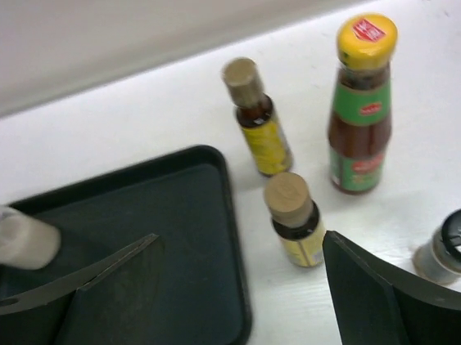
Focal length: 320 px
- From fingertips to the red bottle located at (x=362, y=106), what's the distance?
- 13.1 centimeters
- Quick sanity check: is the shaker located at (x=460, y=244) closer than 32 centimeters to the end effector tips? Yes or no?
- Yes
